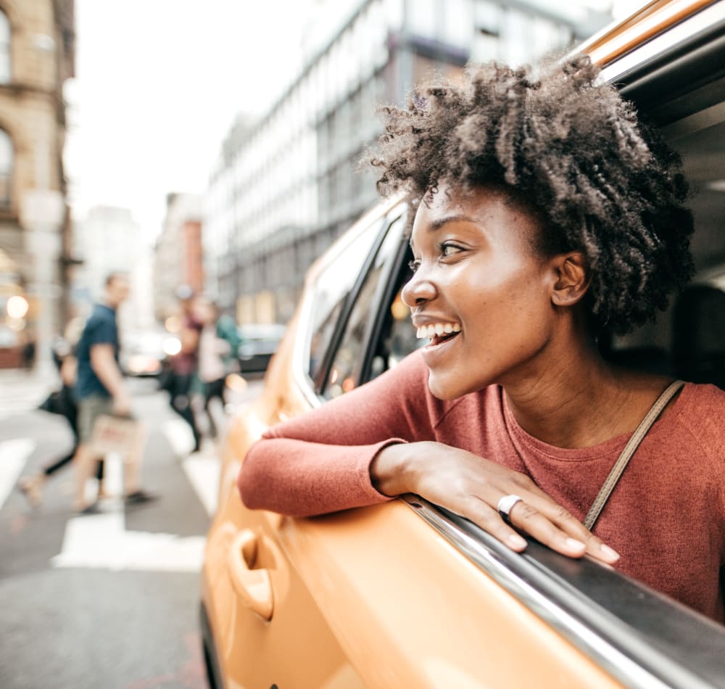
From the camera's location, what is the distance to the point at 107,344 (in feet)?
14.3

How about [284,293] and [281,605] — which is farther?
[284,293]

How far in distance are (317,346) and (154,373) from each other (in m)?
13.6

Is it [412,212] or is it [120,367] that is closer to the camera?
[412,212]

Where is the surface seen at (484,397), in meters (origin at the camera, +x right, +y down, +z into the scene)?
(0.27, 0.12, 1.32)

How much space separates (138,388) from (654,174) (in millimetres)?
14566

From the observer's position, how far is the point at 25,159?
62.5 ft

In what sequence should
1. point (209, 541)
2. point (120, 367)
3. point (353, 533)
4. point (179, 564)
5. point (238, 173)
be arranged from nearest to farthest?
point (353, 533) < point (209, 541) < point (179, 564) < point (120, 367) < point (238, 173)

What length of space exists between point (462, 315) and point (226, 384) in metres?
6.85

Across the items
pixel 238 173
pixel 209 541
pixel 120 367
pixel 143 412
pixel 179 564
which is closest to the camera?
pixel 209 541

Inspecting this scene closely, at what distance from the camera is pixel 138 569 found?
137 inches

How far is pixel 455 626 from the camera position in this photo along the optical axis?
75cm

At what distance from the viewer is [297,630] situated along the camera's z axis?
3.34 ft

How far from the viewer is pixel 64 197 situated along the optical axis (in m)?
23.5

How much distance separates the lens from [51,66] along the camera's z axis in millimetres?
19359

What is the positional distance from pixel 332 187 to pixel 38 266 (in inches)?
725

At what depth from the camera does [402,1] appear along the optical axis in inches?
1005

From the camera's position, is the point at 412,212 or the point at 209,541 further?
the point at 209,541

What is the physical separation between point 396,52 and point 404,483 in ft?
92.8

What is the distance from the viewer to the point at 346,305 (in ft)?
6.91

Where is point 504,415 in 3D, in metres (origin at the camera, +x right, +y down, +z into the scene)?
(0.30, 0.15, 1.25)

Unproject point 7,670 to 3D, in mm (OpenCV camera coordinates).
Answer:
(-1484, 1363, 2475)

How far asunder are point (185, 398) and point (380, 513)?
5722 millimetres
